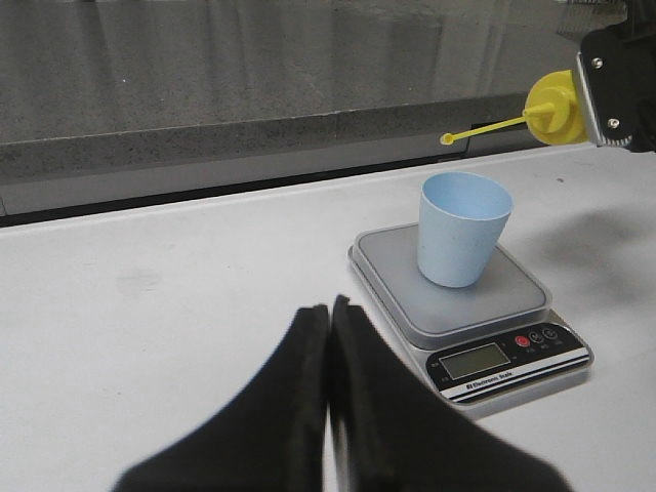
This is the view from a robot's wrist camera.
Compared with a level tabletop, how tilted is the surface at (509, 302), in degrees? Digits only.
3
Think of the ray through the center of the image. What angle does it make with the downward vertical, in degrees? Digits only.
53
